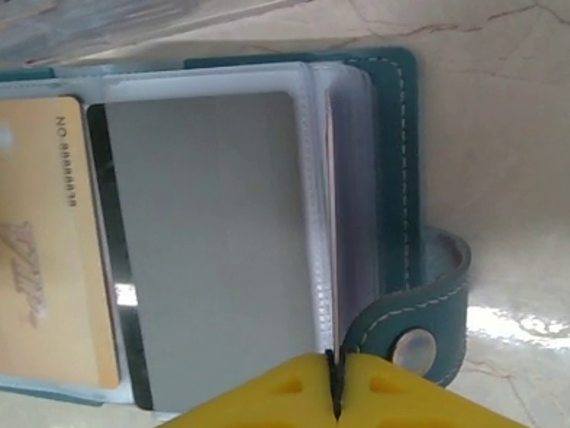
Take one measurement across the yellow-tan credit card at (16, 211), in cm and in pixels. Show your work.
Actual size ≈ 8.7 cm
Opposite edges: (1, 101), (41, 380)
Size in the image = sqrt((41 - 1)^2 + (380 - 101)^2) = 282 px
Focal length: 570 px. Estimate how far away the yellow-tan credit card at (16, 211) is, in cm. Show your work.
Distance = focal length * actual size / size in the image = 570 * 8.7 / 282 = 17.6 cm
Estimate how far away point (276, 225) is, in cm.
13.7
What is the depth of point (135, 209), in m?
0.15
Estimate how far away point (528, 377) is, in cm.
13.6
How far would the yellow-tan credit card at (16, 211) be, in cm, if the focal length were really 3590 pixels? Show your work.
Distance = focal length * actual size / size in the image = 3590 * 8.7 / 282 = 110.8 cm
